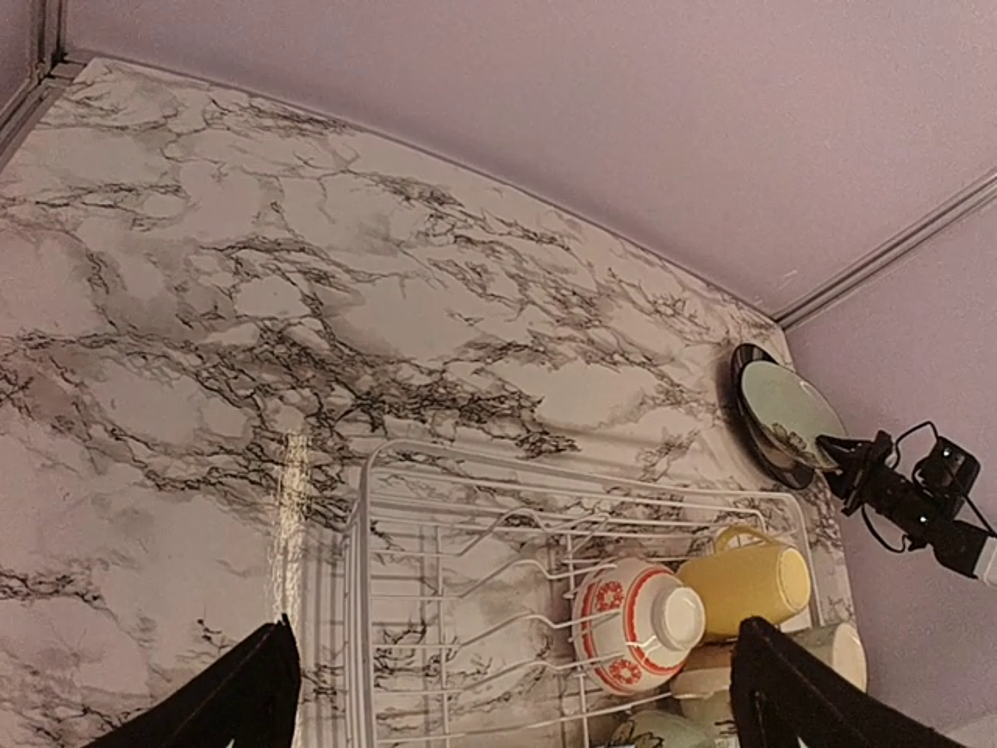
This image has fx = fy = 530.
Q1. Where's the rack located at column 469, row 546 relative to the claw, left or right?
A1. left

Q2. Is the yellow cup located at column 742, row 583 left or right of the robot hand?
A2. right

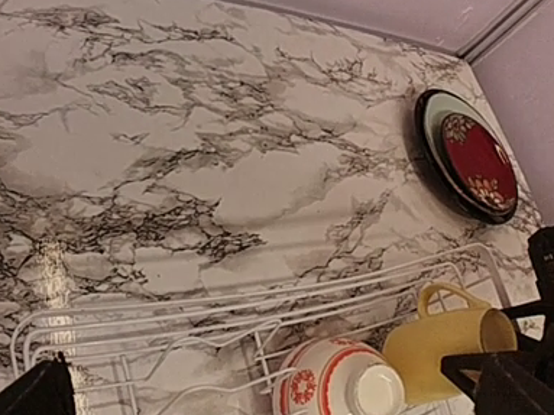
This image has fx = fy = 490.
Q3. Where's the small yellow cup located at column 418, row 346 relative to the claw, left or right?
A3. right

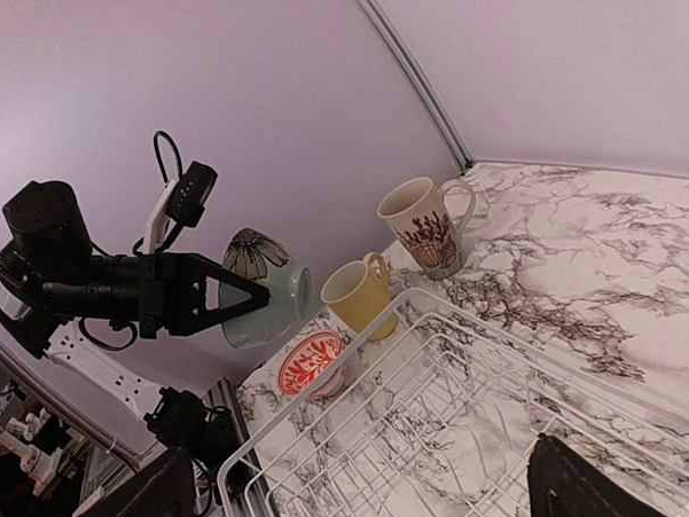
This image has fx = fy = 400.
Q4. Where's the rack located at column 412, row 459 relative to the claw, left or right?
A4. right

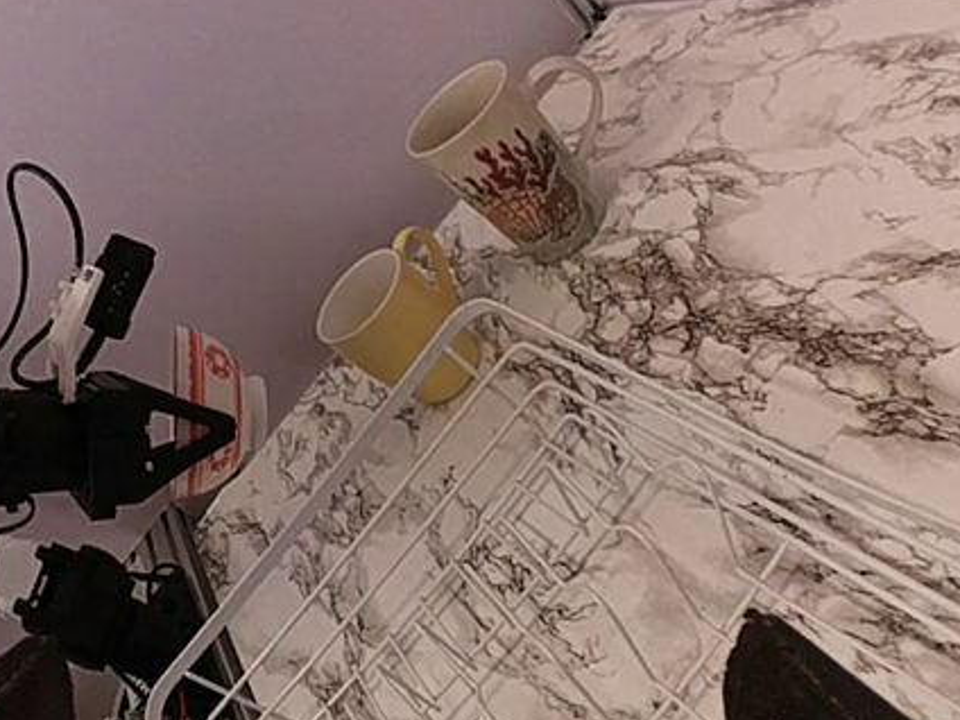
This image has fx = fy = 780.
Q5. Where's the rack located at column 483, row 630 relative to the claw, left or right?
A5. right

